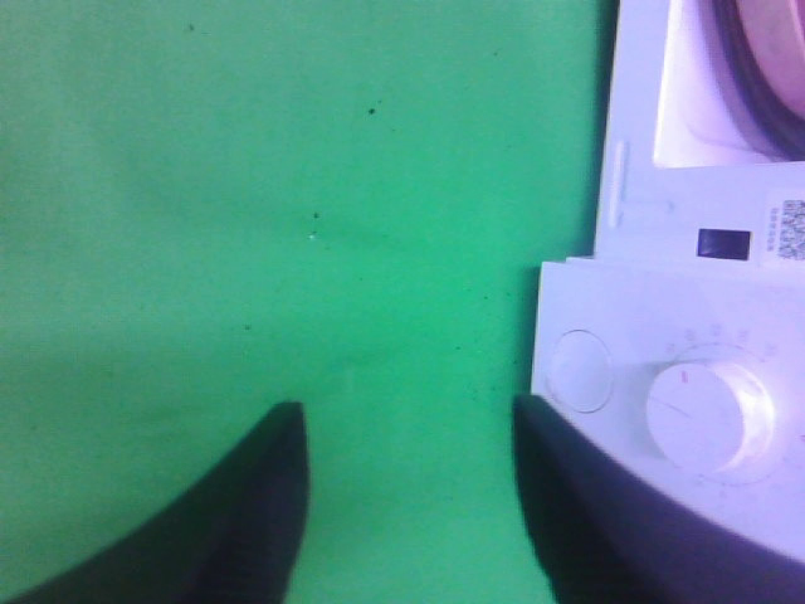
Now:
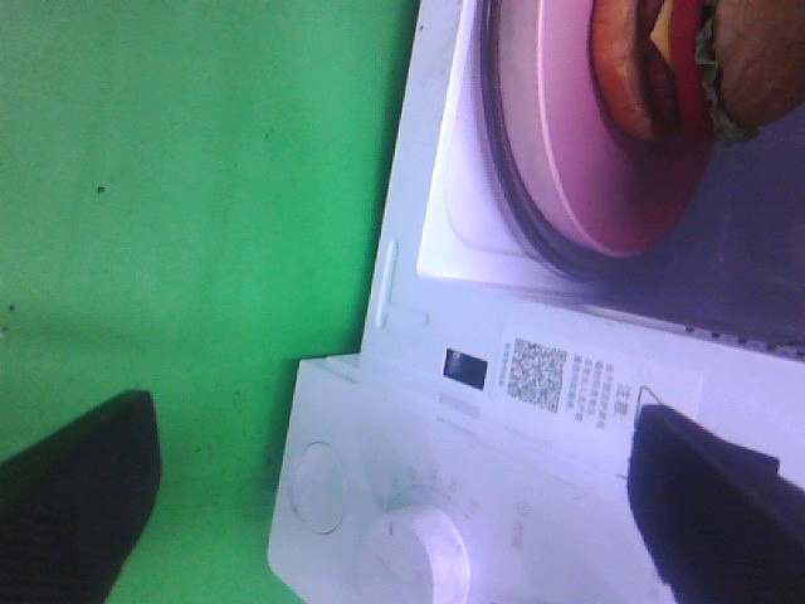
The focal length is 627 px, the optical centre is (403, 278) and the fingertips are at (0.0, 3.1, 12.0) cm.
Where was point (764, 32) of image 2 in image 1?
out of view
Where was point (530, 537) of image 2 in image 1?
out of view
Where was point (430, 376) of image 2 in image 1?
[683, 259]
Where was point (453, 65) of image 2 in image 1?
out of view
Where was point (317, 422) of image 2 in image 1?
[569, 313]
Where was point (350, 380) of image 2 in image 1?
[600, 268]
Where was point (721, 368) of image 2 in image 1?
out of view
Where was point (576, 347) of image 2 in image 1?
out of view
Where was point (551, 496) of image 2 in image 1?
out of view
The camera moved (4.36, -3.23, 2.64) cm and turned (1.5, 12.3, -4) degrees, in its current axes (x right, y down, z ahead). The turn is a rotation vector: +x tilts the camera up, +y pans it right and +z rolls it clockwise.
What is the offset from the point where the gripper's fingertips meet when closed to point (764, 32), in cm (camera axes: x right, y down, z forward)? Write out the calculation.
In image 1: out of view, so can't triangulate
Depth by eye ≈ 27.0 cm
Right of the camera ≈ 15.3 cm
Down from the camera ≈ -10.5 cm
Offset = (right, down, depth) − fingertips = (15.3, -10.5, 27.0) − (0.0, 3.1, 12.0) = (15.3, -13.6, 15.0) cm
Would the fingertips close on that exact spot? no
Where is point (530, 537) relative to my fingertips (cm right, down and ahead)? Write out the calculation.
In image 1: out of view, so can't triangulate
Depth by eye ≈ 19.2 cm
Right of the camera = (x − centre x) × depth ÷ focal length = (530 − 403) × 19.2 ÷ 627 = 3.9 cm
Down from the camera = (y − centre y) × depth ÷ focal length = (537 − 278) × 19.2 ÷ 627 = 7.9 cm
Offset = (right, down, depth) − fingertips = (3.9, 7.9, 19.2) − (0.0, 3.1, 12.0) = (3.9, 4.8, 7.2) cm
Would the fingertips close on that exact spot? no
